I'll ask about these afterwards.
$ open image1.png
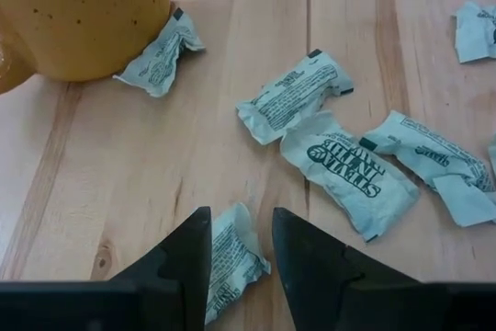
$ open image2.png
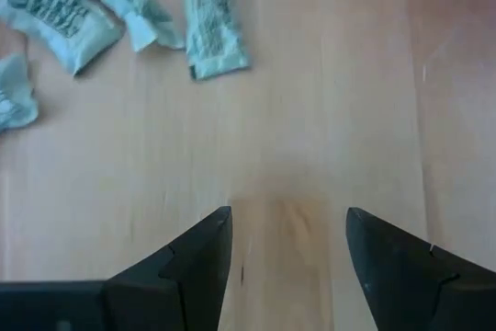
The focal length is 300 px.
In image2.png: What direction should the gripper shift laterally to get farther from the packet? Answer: right
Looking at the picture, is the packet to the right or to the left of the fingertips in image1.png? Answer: right
